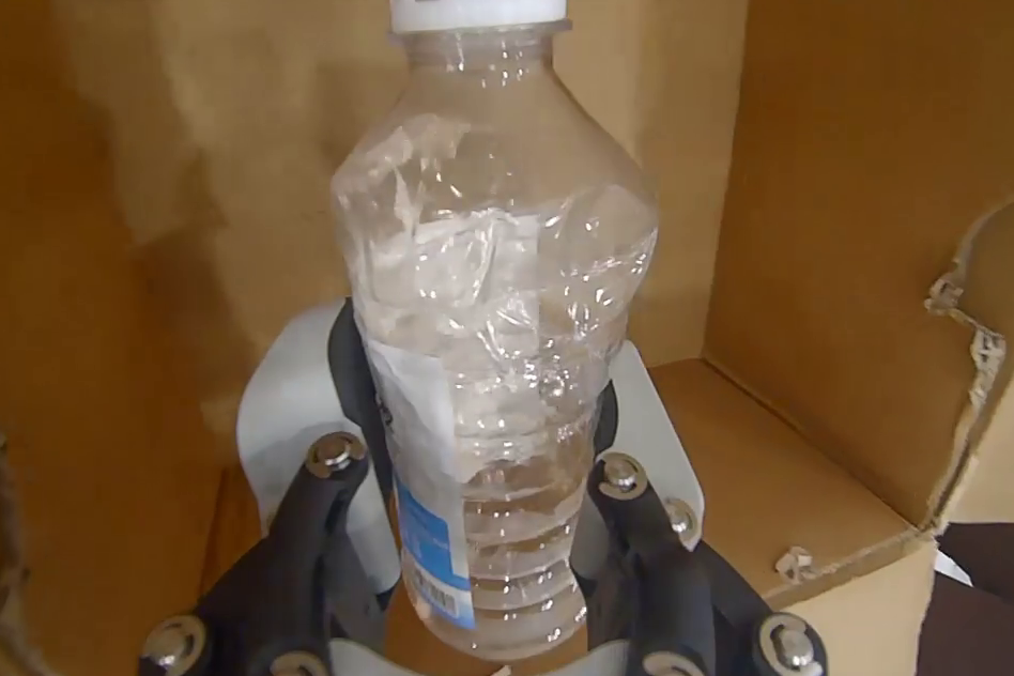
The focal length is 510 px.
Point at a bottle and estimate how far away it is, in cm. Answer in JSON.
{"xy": [497, 230], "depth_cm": 8.2}
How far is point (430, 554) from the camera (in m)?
0.12
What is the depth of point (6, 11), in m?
0.14
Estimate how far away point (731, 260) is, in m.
0.28
